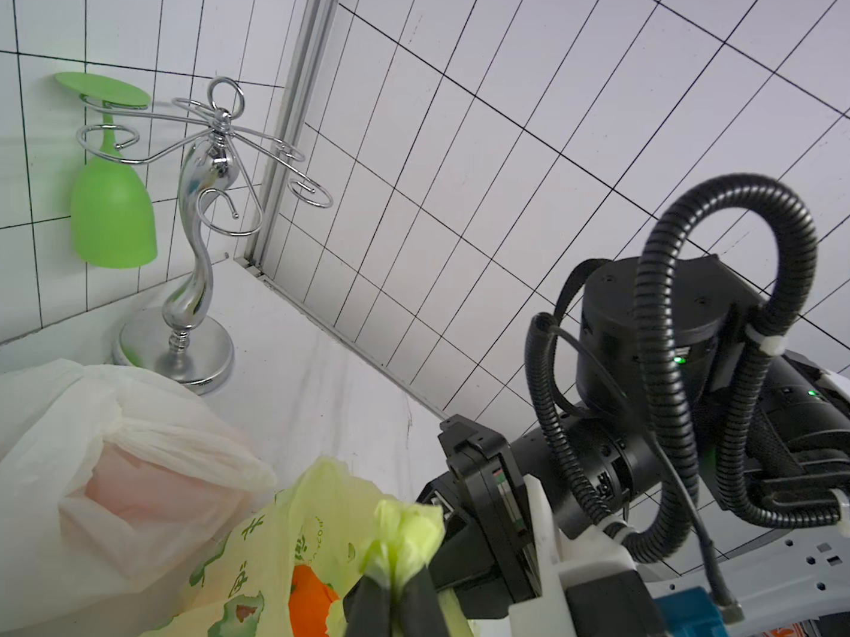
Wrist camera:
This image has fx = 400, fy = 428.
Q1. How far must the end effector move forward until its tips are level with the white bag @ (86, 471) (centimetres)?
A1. 18.9 centimetres

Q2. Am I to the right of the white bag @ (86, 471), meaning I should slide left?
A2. yep

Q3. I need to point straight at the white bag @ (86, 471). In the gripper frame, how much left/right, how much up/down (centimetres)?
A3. left 25.0 centimetres, then down 15.1 centimetres

